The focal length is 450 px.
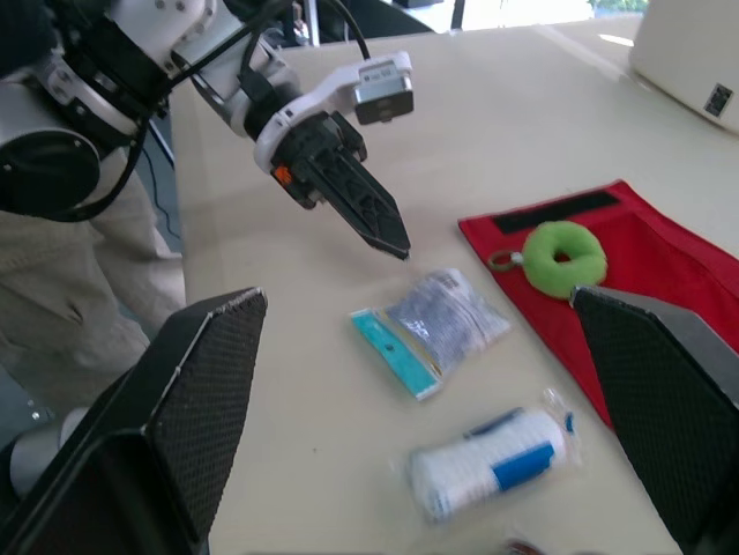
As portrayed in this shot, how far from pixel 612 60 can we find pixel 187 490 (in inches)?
30.56

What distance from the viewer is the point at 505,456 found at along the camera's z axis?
0.772 ft

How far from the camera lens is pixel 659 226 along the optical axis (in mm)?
386

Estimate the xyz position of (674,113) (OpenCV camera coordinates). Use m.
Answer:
(0.370, -0.192, 0.544)

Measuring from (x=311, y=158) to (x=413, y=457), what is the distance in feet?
0.651

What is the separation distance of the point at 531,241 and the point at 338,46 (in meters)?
0.495

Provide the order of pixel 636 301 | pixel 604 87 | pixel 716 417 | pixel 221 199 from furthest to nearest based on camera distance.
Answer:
pixel 604 87, pixel 221 199, pixel 636 301, pixel 716 417

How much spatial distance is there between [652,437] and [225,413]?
7.2 cm

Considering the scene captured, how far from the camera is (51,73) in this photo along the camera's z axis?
290mm

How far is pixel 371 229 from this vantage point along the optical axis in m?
0.301

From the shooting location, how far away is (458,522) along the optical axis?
23.5cm

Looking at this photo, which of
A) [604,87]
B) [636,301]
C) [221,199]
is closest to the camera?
[636,301]

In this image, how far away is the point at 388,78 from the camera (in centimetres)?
31.0

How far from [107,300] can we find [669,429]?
29.26 inches

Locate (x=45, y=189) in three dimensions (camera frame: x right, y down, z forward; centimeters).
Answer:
(-22.6, -5.7, 31.1)

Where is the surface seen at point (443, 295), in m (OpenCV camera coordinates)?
(0.054, 0.017, 0.334)

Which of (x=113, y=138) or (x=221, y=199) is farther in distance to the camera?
(x=221, y=199)

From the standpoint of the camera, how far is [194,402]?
0.215 ft

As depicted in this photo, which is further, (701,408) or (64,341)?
(64,341)

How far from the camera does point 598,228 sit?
1.246 ft

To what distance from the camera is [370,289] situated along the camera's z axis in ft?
1.132

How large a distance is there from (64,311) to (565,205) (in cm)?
63.0

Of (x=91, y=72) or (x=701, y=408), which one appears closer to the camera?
(x=701, y=408)
